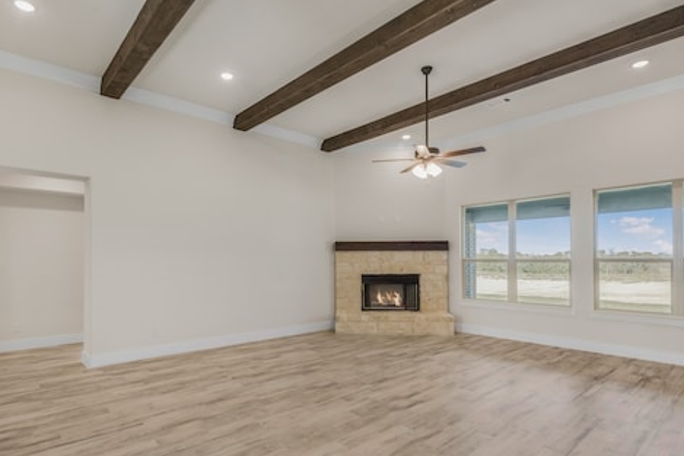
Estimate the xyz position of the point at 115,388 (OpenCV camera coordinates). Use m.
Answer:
(-2.28, 1.61, 3.48)

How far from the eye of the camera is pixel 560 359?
4.93 m

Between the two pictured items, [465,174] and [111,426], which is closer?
[111,426]

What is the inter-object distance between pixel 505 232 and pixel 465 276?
98 centimetres

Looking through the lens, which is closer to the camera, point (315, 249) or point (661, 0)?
point (661, 0)

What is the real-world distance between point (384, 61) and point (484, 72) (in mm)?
1206

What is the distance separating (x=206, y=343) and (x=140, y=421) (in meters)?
2.36

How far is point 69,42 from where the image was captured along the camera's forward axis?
12.0ft

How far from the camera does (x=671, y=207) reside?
16.6ft

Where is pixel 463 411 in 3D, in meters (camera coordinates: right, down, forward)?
(1.00, 1.56, 3.14)

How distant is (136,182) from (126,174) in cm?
16

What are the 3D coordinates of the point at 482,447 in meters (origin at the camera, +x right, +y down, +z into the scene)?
(0.95, 1.52, 2.55)

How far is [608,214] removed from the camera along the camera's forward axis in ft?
18.1

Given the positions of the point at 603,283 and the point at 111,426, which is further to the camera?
the point at 603,283

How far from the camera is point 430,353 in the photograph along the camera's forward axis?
16.6ft

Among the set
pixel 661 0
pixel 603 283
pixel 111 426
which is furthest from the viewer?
pixel 603 283

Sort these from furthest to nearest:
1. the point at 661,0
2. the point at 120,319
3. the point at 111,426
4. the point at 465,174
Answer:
the point at 465,174, the point at 120,319, the point at 661,0, the point at 111,426

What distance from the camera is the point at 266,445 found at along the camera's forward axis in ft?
8.13

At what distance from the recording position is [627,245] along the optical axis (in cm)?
536

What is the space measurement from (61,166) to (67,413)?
107 inches

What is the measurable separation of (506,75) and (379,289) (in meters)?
3.97

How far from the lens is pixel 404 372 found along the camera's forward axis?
419 centimetres

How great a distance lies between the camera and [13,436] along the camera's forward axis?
248 cm
